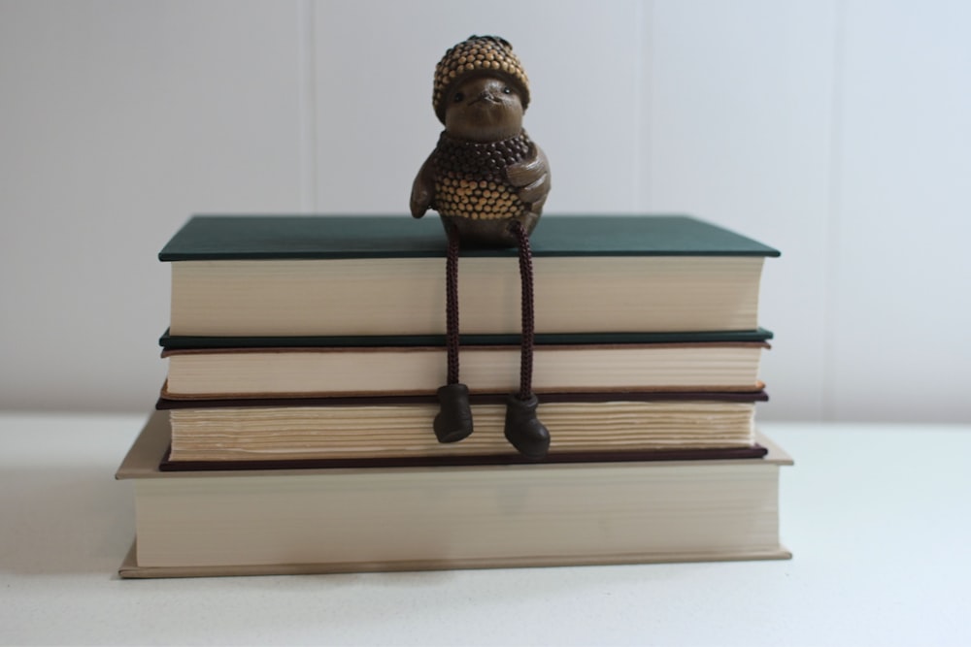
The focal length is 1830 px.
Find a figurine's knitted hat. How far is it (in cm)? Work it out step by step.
Location: (478, 64)
Edge pixels: (435, 78), (518, 59)
Apparent size = sqrt((518 - 435)^2 + (78 - 59)^2) = 85 px
Physical size: about 3.0 cm
Distance from the camera = focal length * physical size / apparent size = 1830 * 3.0 / 85 = 64.6 cm
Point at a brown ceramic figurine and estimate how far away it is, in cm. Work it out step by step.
Location: (484, 208)
Edge pixels: (478, 36), (524, 455)
Apparent size = sqrt((524 - 478)^2 + (455 - 36)^2) = 422 px
Physical size: about 14.9 cm
Distance from the camera = focal length * physical size / apparent size = 1830 * 14.9 / 422 = 64.6 cm
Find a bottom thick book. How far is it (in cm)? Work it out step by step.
Location: (448, 514)
Edge pixels: (137, 519), (778, 509)
Apparent size = sqrt((778 - 137)^2 + (519 - 509)^2) = 641 px
Physical size: about 23.1 cm
Distance from the camera = focal length * physical size / apparent size = 1830 * 23.1 / 641 = 65.9 cm
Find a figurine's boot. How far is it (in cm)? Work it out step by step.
Location: (526, 428)
Edge pixels: (513, 395), (538, 460)
Apparent size = sqrt((538 - 513)^2 + (460 - 395)^2) = 70 px
Physical size: about 2.4 cm
Distance from the camera = focal length * physical size / apparent size = 1830 * 2.4 / 70 = 62.7 cm
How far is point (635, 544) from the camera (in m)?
0.667
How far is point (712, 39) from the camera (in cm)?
86.9
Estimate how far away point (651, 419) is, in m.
0.660
